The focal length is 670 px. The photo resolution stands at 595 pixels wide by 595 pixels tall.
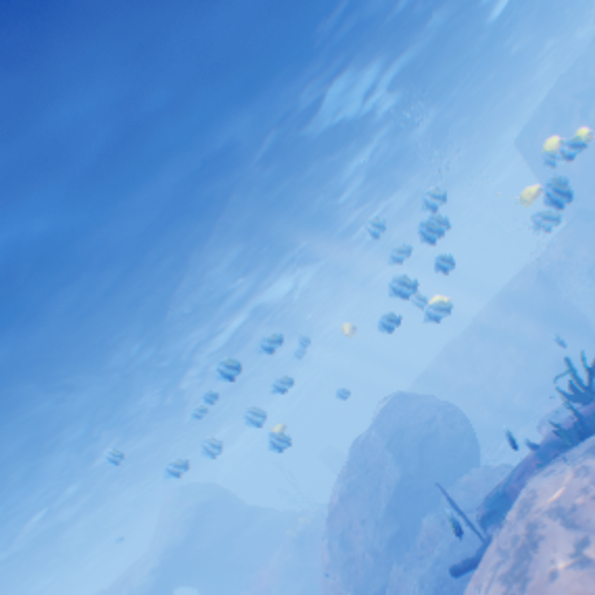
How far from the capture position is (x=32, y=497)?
26301 mm

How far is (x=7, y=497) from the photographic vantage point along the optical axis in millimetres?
24067

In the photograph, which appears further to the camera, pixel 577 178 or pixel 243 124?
pixel 577 178

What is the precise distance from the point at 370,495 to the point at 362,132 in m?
11.7

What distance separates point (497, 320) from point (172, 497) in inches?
769

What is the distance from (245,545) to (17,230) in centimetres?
2499

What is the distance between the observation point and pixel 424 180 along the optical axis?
35.8 m

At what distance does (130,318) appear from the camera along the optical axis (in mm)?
20208

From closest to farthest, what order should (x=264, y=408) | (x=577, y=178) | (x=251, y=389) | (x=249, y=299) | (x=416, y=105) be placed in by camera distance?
(x=416, y=105)
(x=249, y=299)
(x=577, y=178)
(x=251, y=389)
(x=264, y=408)

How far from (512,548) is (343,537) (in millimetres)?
12581

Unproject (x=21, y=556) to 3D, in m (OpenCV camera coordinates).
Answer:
(-12.98, 12.49, 32.26)

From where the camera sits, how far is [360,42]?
18.0 m

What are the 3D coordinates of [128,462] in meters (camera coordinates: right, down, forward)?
(-8.29, 8.44, 34.03)

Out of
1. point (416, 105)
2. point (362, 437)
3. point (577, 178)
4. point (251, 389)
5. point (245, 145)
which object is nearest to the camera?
point (245, 145)

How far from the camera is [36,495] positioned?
26.5 m

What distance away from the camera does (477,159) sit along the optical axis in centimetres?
4264

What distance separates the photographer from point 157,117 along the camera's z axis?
13938 millimetres

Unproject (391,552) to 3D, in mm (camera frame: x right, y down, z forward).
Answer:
(2756, 7540, 18588)

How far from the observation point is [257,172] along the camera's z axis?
19216 mm

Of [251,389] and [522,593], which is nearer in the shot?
[522,593]

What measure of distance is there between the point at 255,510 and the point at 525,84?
26.9m

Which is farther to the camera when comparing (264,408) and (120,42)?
(264,408)

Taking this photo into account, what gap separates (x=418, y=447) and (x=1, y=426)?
12.6m
